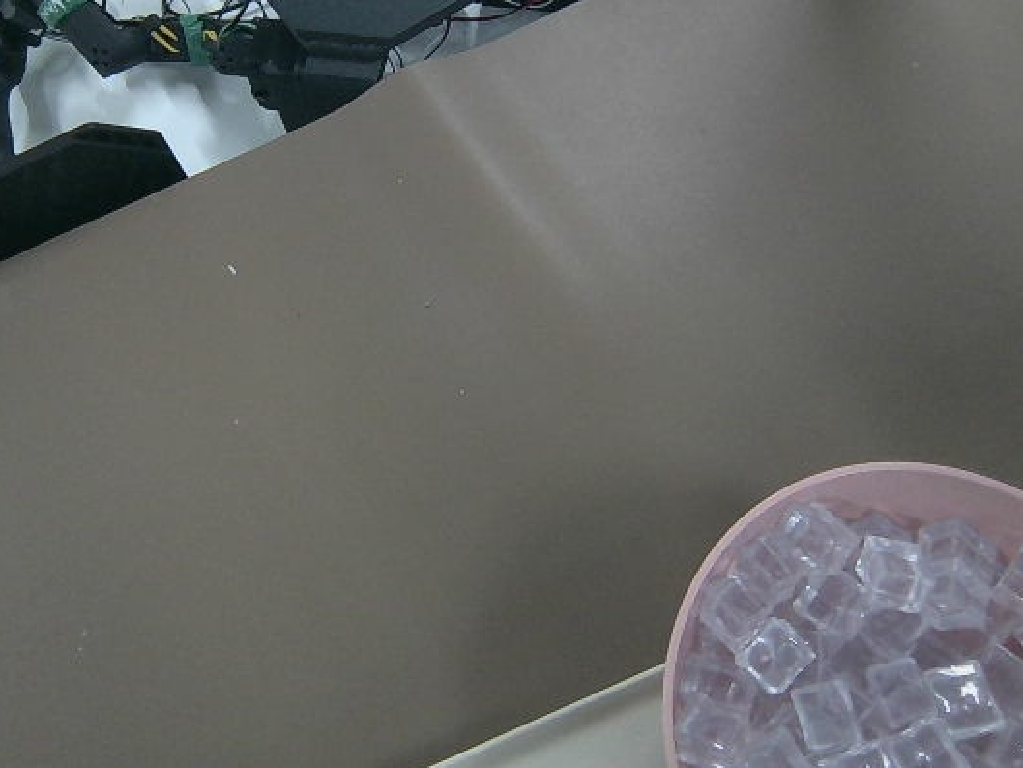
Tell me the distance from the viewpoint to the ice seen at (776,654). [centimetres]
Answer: Roughly 36.4 centimetres from the viewpoint.
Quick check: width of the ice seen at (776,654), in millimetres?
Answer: My estimate is 25 millimetres.
